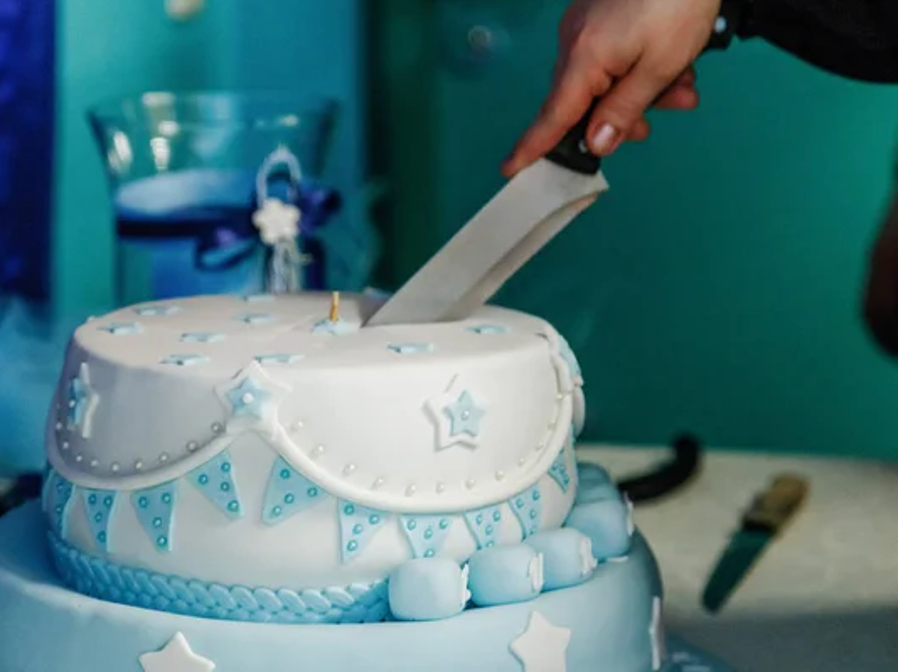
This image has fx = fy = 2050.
Of the white fondant top tier near (315, 400) and the knife near (753, 538), the one sitting further away is the knife.
The 3D distance between the knife near (753, 538) and the white fondant top tier near (315, 400) comes to 0.45 meters.
Of the two, point (669, 386) and the fondant star decoration near (81, 401), the farther is point (669, 386).
